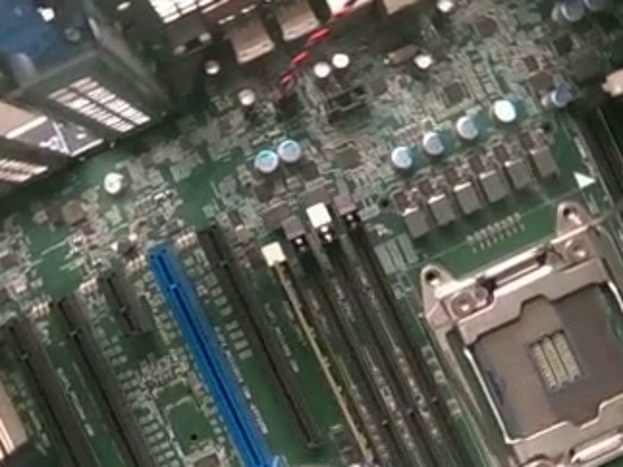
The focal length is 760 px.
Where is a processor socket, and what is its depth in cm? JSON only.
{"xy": [566, 379], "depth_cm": 28.5}
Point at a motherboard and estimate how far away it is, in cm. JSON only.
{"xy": [454, 251], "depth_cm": 28.6}
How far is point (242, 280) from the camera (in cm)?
28.0
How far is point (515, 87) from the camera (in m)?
0.284
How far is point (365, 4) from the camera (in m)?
0.259
